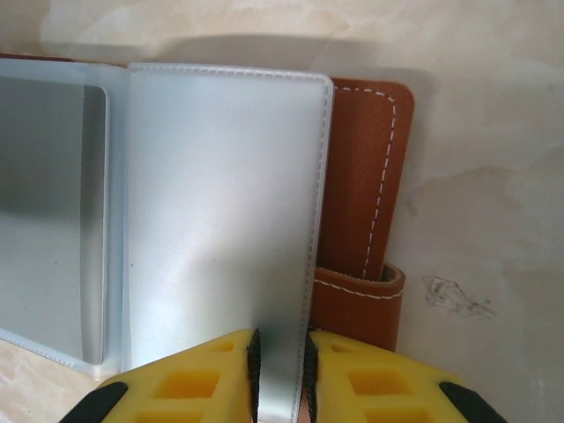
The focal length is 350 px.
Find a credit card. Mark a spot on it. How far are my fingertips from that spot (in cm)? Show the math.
Where the fingertips would meet: pixel (284, 346), depth ≈ 9.3 cm
Credit card: pixel (44, 221), depth ≈ 10.6 cm
Forward = object depth - fingertip depth = 10.6 - 9.3 = 1.3 cm
Right of the fingertips ≈ -7.4 cm
Down from the fingertips ≈ -3.3 cm
Total distance = √(forward² + right² + down²) = √(1.3² + (-7.4)² + (-3.3)²) = 8.2 cm
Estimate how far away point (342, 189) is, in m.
0.078
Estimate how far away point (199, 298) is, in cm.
9.0
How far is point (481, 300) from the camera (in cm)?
7.9
